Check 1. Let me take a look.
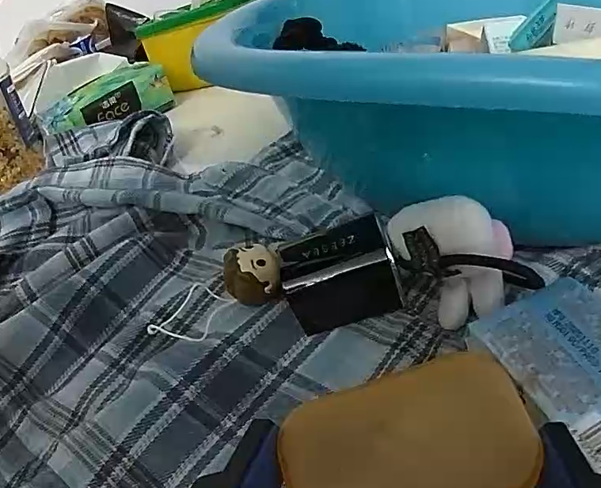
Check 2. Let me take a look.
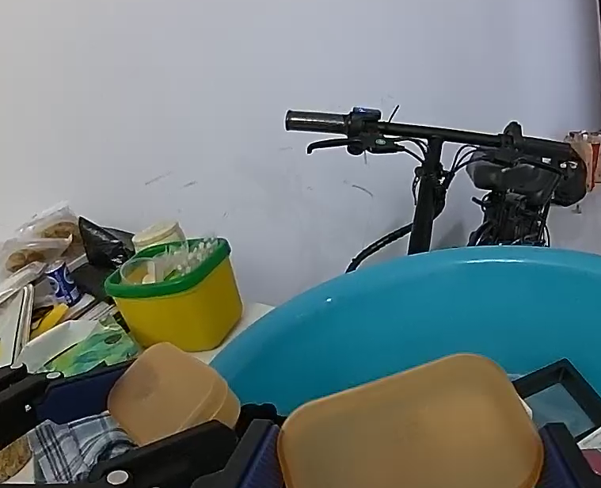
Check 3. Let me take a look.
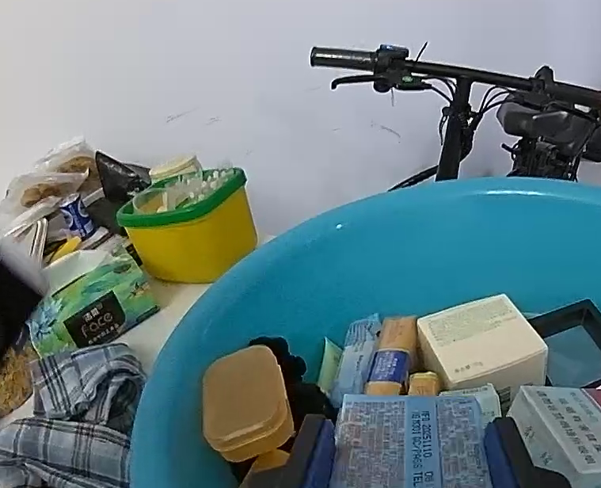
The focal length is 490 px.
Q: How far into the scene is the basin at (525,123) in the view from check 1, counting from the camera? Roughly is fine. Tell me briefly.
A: Around 5 inches.
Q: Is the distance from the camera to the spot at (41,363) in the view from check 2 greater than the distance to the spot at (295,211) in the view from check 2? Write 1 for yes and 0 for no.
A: 0
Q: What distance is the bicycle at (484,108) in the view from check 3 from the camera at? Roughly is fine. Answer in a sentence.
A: It's roughly 28 inches from the lens.
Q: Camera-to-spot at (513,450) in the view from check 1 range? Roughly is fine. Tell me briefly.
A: Looks like 4 inches.
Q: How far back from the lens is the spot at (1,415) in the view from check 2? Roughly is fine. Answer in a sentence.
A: I'd say 6 inches.
